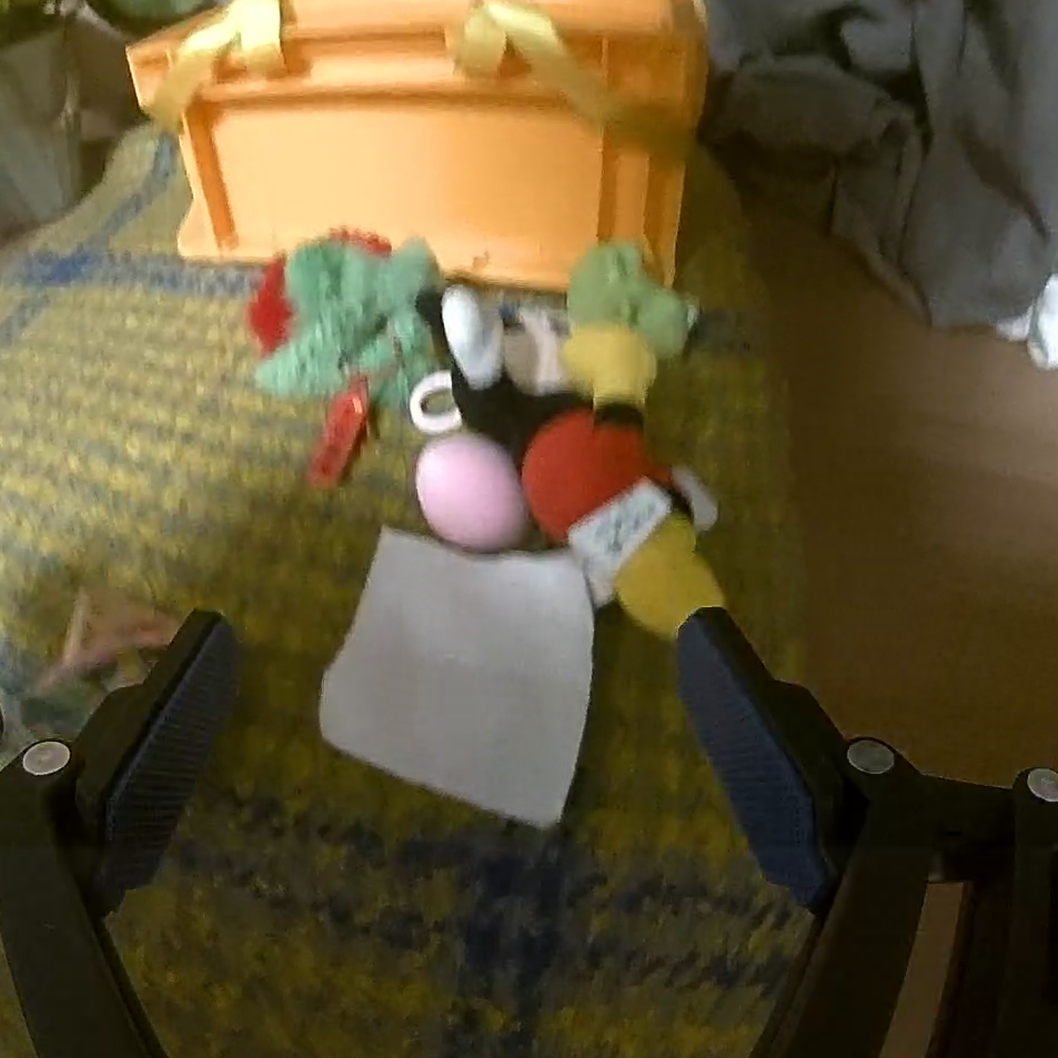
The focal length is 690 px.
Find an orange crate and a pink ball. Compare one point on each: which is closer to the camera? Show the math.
Orange crate: at (435, 155), depth ≈ 31.2 cm
Pink ball: at (471, 494), depth ≈ 21.8 cm
Comparison: 21.8 < 31.2
Closer: pink ball
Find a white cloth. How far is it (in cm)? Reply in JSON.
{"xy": [469, 688], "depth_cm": 18.9}
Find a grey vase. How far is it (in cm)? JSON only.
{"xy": [13, 133], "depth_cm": 42.8}
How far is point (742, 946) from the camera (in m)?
0.13
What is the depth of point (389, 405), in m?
0.29
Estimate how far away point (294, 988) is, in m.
0.13
